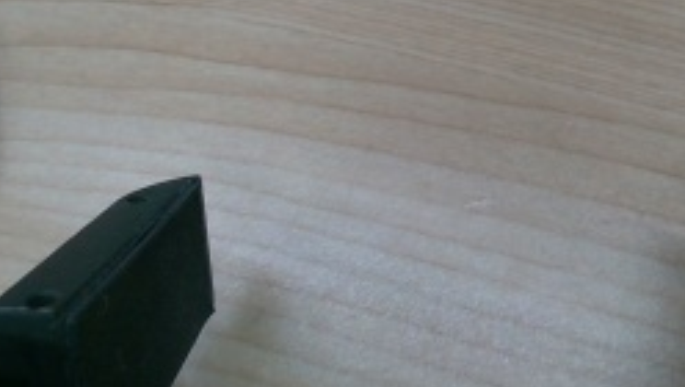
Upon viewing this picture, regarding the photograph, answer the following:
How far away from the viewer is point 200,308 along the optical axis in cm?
9.4

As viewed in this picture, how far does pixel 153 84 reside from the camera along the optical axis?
133mm

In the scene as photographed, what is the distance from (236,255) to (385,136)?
3.7 cm

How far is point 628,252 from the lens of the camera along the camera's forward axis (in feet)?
0.34

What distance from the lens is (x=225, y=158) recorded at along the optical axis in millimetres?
123

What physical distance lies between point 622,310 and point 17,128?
0.13 meters

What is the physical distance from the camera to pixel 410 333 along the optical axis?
0.10 metres

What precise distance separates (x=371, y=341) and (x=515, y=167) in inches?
1.67

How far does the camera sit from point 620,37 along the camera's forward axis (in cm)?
12.1

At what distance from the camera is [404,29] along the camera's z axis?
13.0 centimetres

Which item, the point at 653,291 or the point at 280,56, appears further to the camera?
the point at 280,56

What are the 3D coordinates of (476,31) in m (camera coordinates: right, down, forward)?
(0.029, -0.035, 0.127)

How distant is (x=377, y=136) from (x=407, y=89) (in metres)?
0.01

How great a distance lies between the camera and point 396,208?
0.371 feet

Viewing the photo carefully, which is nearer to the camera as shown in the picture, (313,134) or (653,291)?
(653,291)

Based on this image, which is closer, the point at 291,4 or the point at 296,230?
the point at 296,230

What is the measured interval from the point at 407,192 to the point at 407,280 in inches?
0.68

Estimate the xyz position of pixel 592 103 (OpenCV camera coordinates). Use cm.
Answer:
(5.1, -1.8, 11.6)

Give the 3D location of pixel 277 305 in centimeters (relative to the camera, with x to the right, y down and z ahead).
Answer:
(-1.1, 2.0, 10.9)

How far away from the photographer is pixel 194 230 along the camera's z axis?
0.09 meters
